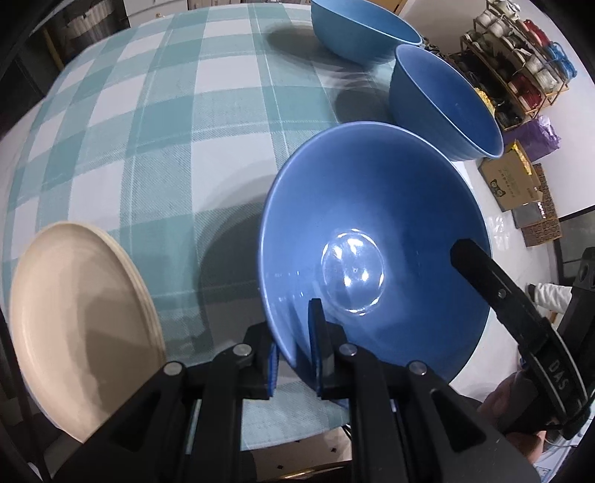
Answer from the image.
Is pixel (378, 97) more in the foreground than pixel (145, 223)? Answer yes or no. No.
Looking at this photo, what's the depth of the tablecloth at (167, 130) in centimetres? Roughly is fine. 18 cm.
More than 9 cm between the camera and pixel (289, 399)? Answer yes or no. Yes.
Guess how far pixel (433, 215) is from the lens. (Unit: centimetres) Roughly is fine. 15 cm.
